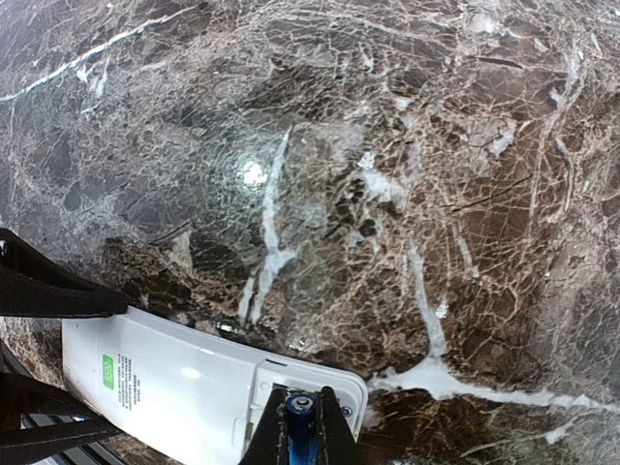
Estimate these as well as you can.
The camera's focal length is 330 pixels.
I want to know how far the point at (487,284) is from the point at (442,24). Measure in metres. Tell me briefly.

About 0.098 m apart.

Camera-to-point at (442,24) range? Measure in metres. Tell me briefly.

Around 0.103 m.

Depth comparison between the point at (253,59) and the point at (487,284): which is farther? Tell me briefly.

The point at (253,59), I'd say.

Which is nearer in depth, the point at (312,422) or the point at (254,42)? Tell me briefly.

The point at (312,422).

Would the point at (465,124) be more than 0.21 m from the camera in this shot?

No.

